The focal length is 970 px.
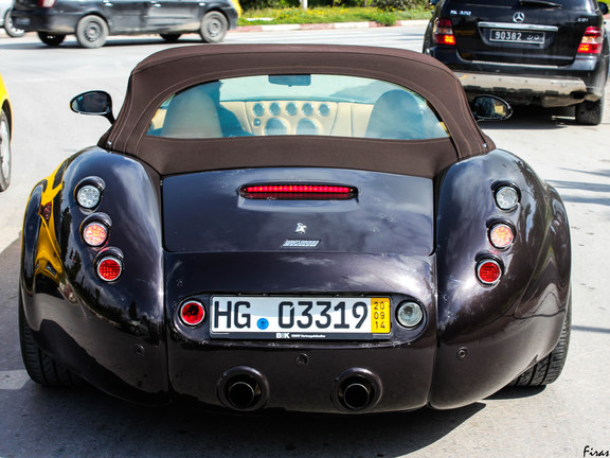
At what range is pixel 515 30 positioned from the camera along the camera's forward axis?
425 inches

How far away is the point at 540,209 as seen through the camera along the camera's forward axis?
3.74m

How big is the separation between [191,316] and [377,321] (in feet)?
2.02

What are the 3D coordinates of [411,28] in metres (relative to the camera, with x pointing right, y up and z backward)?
(3.08, 5.80, -28.03)

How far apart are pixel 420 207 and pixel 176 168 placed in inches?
38.0

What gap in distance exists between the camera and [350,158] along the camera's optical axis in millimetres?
3803

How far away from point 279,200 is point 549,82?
789 centimetres

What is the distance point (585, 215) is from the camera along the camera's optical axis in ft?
23.9

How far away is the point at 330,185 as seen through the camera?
357cm

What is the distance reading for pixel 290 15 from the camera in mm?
30514

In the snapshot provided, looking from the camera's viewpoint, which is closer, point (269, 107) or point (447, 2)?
point (269, 107)

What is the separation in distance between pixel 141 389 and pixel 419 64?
1978 millimetres

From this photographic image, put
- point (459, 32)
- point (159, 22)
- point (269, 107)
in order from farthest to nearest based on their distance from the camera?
point (159, 22), point (459, 32), point (269, 107)

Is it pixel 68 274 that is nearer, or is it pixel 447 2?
pixel 68 274

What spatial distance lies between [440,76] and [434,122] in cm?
29

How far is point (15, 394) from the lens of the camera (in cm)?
395

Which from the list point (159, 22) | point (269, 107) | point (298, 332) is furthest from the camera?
point (159, 22)

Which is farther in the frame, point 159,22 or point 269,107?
point 159,22

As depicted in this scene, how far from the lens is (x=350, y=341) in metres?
3.17

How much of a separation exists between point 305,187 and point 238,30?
2378 centimetres

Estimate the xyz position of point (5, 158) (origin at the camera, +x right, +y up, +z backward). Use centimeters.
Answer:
(-250, 59, -807)

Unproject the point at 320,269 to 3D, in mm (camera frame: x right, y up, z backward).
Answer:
(51, -136, -3221)

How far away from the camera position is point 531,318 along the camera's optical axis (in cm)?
345
